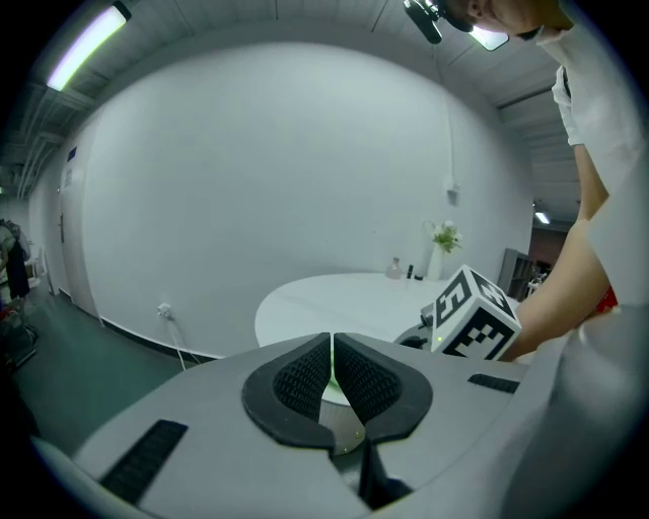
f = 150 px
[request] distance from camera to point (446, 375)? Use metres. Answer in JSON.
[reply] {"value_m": 0.050}
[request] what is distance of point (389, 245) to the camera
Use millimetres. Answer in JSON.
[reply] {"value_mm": 792}
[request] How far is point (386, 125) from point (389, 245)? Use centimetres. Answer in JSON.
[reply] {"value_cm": 66.9}
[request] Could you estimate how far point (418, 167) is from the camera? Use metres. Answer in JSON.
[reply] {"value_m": 0.719}
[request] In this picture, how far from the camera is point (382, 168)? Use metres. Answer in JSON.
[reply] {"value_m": 0.696}
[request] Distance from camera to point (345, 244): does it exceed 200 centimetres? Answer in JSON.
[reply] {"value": false}
